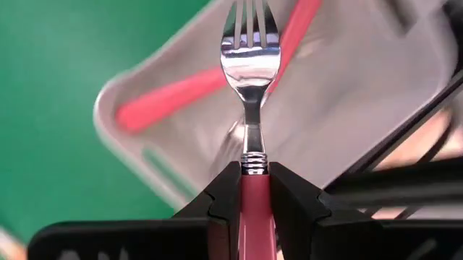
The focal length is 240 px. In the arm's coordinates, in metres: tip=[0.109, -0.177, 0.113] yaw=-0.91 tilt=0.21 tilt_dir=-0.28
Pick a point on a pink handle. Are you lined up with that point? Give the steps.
Pink handle: pixel (257, 243)
Spot straight below the gripper: (255, 173)
Offset right in the image: about -0.006 m
Offset up in the image: about -0.016 m
Image right, in the arm's axes = (cos(yaw), sin(yaw)) = (cos(-0.91), sin(-0.91)) = (0.614, -0.790)
Image up, in the arm's axes = (-sin(yaw), cos(yaw)) = (0.790, 0.614)
Move = offset right * image right + offset up * image up = -0.006 * (0.614, -0.790) + (-0.016) * (0.790, 0.614) = (-0.016, -0.005) m
Goal = tip + move = (0.109, -0.177) + (-0.016, -0.005) = (0.093, -0.182) m
Distance to move = sqrt((-0.016)^2 + (-0.005)^2) = 0.017 m
Lined up (within 0.02 m)? 0.017 < 0.02, so yes
